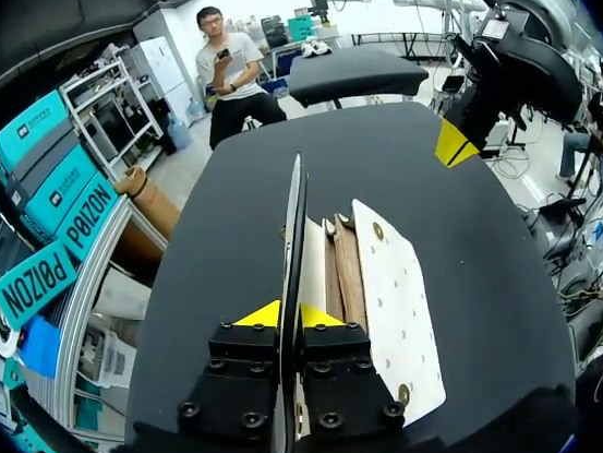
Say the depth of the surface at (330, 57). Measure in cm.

approximately 132.8 centimetres

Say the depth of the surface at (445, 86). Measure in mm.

approximately 1533 millimetres

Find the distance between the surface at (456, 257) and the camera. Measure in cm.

approximately 26.9 centimetres

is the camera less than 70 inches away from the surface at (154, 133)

no

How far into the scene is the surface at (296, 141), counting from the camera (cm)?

approximately 57.1 centimetres

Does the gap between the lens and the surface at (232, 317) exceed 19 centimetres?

yes

